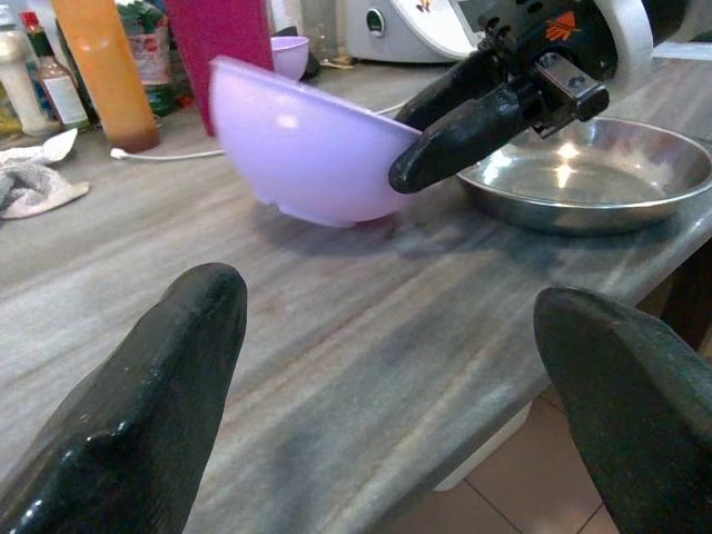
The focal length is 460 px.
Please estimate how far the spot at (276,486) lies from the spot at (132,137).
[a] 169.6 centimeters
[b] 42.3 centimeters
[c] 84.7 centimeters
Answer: b
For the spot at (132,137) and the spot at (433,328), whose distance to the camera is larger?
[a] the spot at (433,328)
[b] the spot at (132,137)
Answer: b
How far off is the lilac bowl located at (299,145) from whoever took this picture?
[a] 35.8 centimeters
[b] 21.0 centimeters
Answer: b
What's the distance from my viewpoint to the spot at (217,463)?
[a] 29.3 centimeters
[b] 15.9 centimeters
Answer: b
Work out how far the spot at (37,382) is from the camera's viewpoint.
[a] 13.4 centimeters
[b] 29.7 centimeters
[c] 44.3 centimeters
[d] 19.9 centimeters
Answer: d
